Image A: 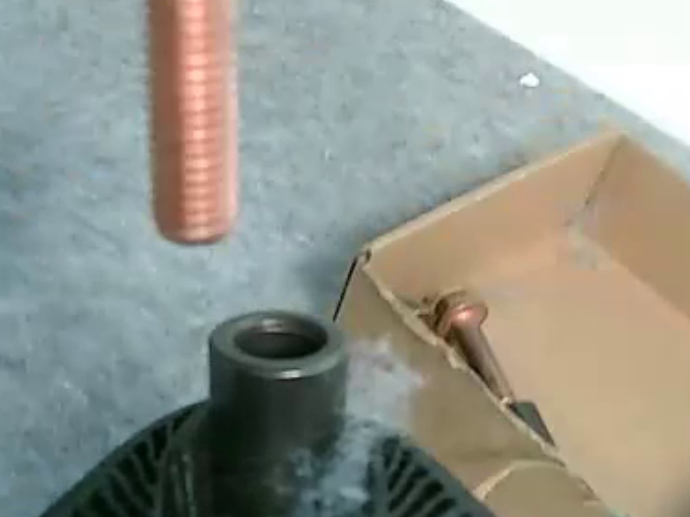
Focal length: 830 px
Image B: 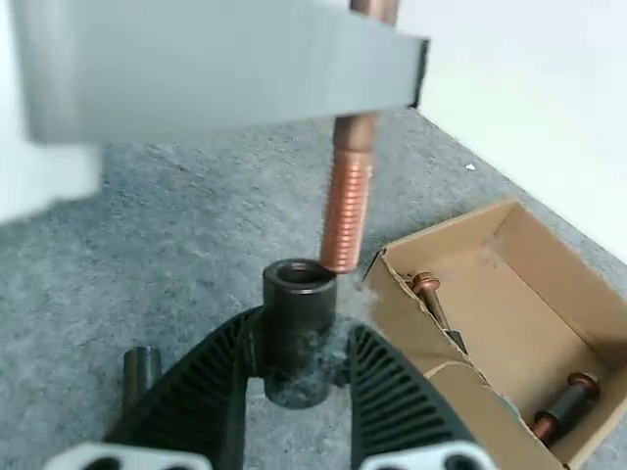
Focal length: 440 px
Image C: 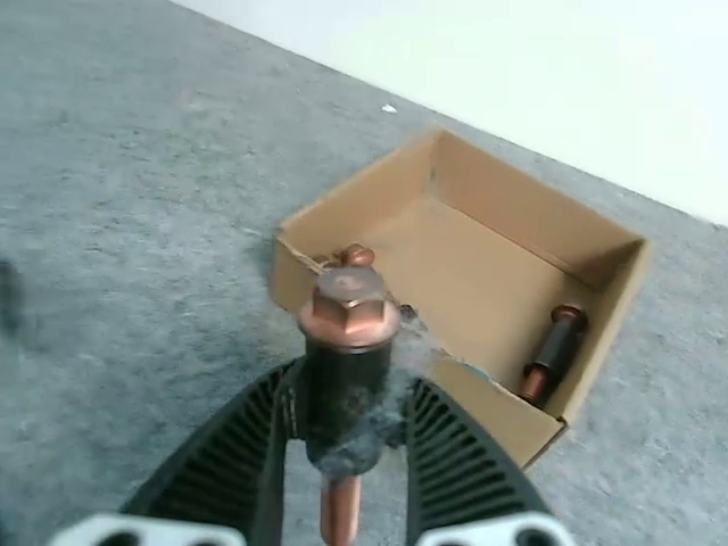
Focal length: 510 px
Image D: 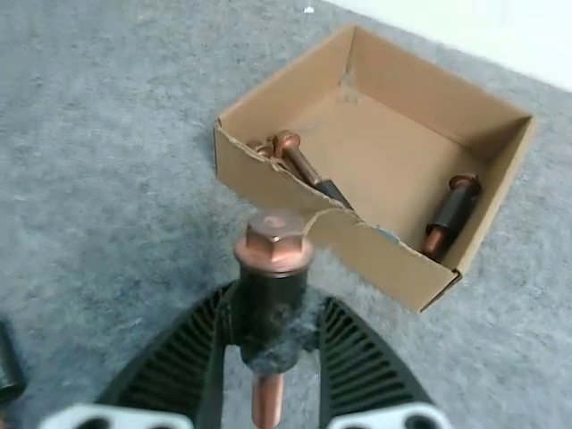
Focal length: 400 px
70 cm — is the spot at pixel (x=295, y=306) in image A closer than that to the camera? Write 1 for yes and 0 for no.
1
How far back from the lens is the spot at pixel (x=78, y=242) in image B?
About 27.8 cm.
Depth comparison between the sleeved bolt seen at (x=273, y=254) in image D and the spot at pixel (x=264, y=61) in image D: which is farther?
The spot at pixel (x=264, y=61) in image D.
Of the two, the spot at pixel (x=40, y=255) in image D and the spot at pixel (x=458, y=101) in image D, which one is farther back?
The spot at pixel (x=458, y=101) in image D.
